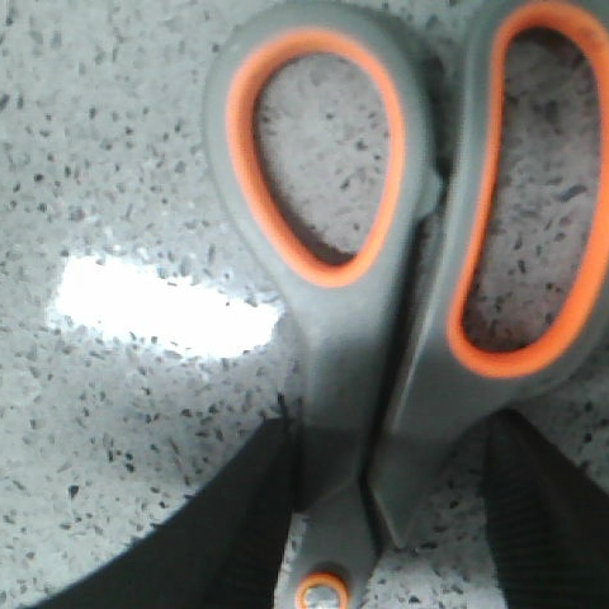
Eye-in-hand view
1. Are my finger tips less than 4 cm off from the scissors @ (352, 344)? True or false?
true
